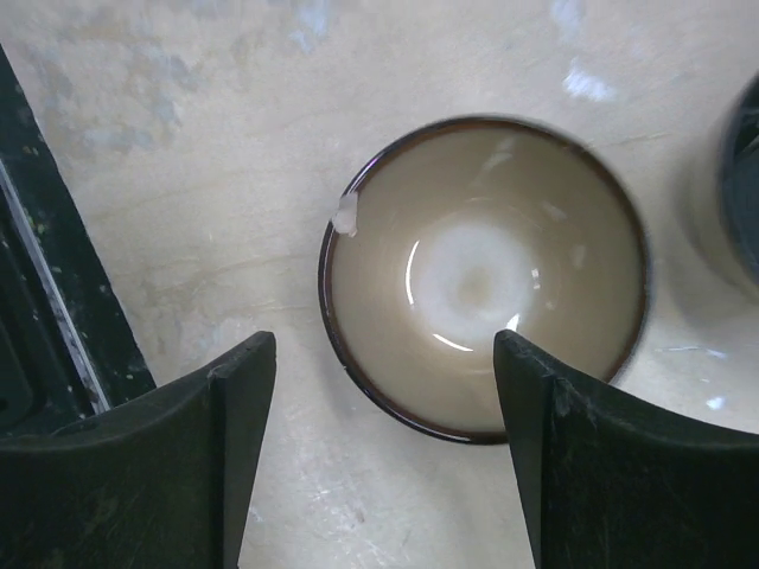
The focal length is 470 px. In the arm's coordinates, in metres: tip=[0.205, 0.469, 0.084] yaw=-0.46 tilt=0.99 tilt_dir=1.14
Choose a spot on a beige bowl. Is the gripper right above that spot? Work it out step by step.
Beige bowl: pixel (493, 228)
Where the gripper would land: (390, 338)
Error right in the picture ≈ 0.044 m
Error up in the picture ≈ 0.048 m
Picture right, in the arm's axes = (cos(yaw), sin(yaw)) = (cos(-0.46), sin(-0.46)) = (0.896, -0.444)
Picture up, in the arm's axes = (-sin(yaw), cos(yaw)) = (0.444, 0.896)
Move = error right · picture right + error up · picture up = 0.044 · (0.896, -0.444) + 0.048 · (0.444, 0.896) = (0.061, 0.023) m
Target = tip + move = (0.205, 0.469) + (0.061, 0.023) = (0.266, 0.492) m
Length of the move = √(0.061² + 0.023²) = 0.065 m
Lined up (within 0.02 m)? 0.065 ≥ 0.02, so no
